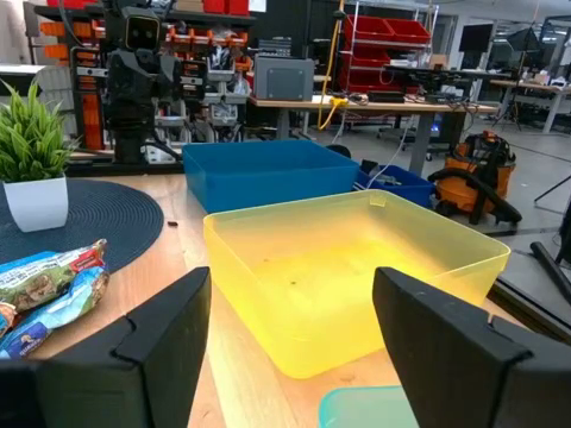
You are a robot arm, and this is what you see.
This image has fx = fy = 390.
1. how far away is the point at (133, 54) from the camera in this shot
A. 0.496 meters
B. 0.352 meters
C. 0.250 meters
A.
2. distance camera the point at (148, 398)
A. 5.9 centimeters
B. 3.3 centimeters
A.
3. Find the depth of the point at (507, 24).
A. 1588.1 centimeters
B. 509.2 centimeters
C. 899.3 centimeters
B.
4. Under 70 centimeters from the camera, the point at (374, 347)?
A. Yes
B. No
A.
